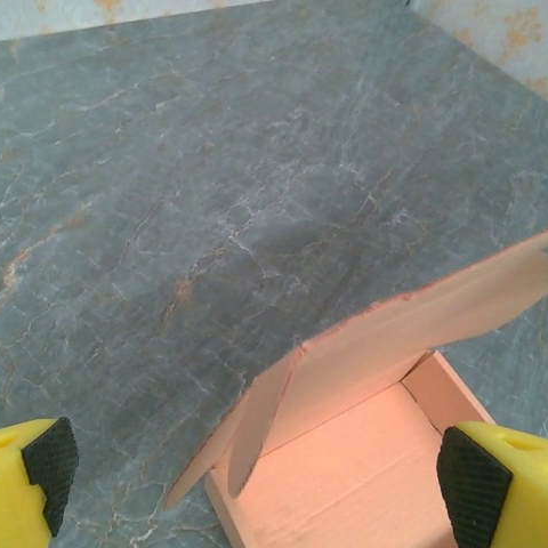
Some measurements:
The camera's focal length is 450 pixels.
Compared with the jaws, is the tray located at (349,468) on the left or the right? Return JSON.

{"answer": "right"}

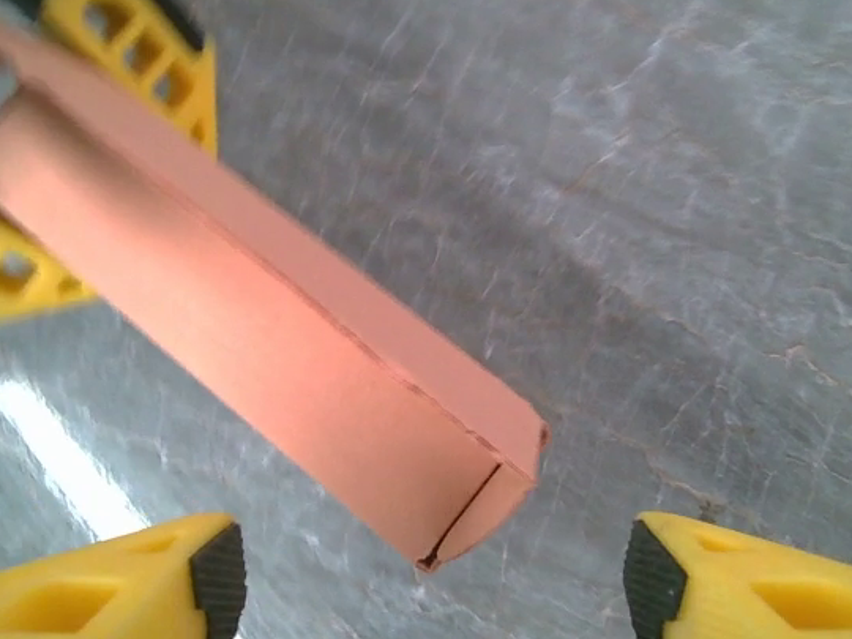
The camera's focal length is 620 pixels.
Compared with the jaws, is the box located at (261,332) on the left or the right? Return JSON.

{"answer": "left"}

